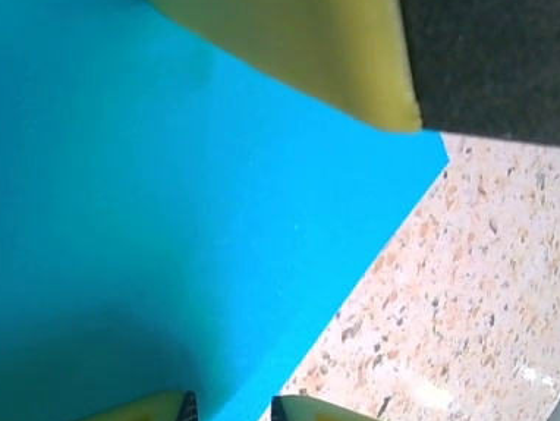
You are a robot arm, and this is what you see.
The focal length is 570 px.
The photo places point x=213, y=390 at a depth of 9.7 cm.
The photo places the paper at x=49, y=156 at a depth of 6.8 cm.
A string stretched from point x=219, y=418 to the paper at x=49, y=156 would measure 5.6 cm.
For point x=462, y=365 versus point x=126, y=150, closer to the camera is point x=126, y=150.
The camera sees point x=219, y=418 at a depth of 9.9 cm.
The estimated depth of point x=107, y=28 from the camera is 7.0 cm.
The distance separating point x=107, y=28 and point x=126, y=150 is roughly 1.6 cm.
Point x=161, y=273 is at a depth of 8.4 cm.
